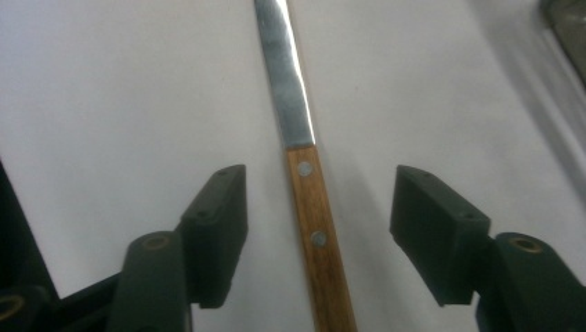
The z-distance from the camera to point (55, 282) is 0.128 meters.
The actual distance between point (433, 271) and point (111, 166) is close to 0.131 meters.
The depth at point (556, 289) is 0.052 meters.
The image puts point (216, 244) at a depth of 0.067 meters.
In camera coordinates, point (198, 181) has a depth of 0.131 meters.
Relative to the camera, point (433, 271) sits at a depth of 0.075 meters.
